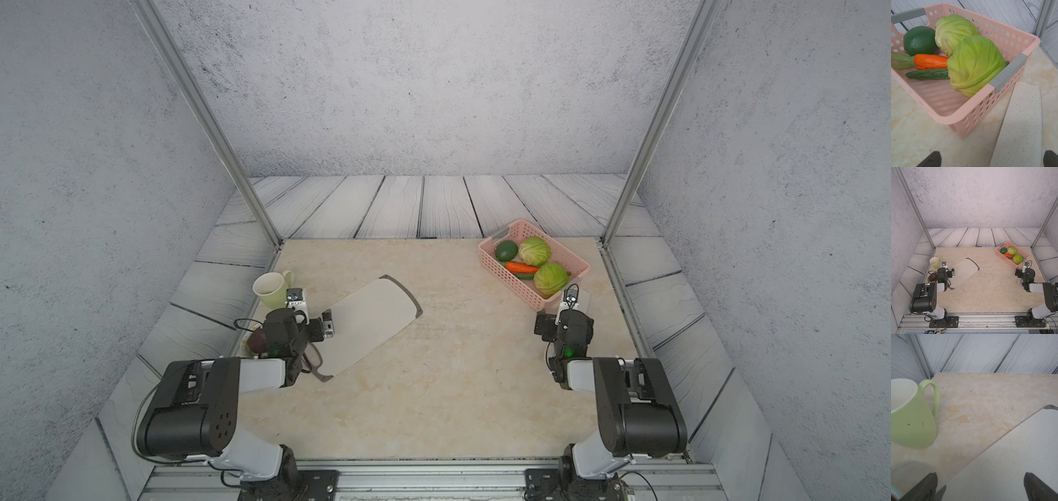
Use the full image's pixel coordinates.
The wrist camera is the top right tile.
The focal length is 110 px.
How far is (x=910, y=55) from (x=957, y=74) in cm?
16.0

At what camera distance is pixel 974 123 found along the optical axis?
0.15 m

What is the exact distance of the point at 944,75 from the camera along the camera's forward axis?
0.22 metres

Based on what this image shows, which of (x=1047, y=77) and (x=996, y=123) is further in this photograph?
(x=1047, y=77)

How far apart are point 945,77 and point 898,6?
10.26 inches

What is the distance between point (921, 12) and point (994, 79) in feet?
0.87

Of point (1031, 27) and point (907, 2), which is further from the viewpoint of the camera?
point (1031, 27)

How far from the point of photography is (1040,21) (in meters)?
0.35

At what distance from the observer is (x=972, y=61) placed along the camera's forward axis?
0.475 ft

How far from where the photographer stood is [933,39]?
25.0 cm

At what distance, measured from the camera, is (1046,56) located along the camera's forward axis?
0.896 ft

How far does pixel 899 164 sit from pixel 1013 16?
430mm

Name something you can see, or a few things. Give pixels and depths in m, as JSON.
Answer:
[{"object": "pink basket", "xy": [956, 117], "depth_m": 0.100}]

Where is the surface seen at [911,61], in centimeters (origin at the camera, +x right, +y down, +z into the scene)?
(-12.5, -4.1, 24.8)

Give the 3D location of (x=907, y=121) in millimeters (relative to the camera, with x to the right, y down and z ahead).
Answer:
(-106, 59, 192)

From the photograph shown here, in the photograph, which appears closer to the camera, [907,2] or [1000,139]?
[1000,139]

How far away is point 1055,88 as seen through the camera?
0.675ft

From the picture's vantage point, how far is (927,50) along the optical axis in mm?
249
